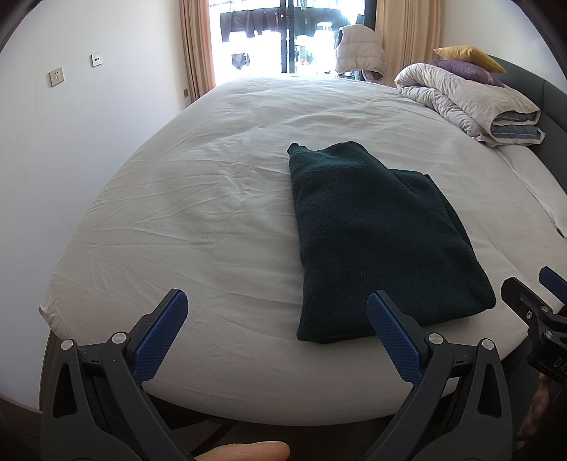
| deeper object, the spot at column 433, row 239 vs the white bed near column 198, row 199 | The white bed near column 198, row 199 |
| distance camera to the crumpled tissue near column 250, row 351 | No crumpled tissue visible |
| estimated depth of the spot at column 274, row 409 | 0.11 m |
| pixel of the dark green fleece garment | column 372, row 231 |
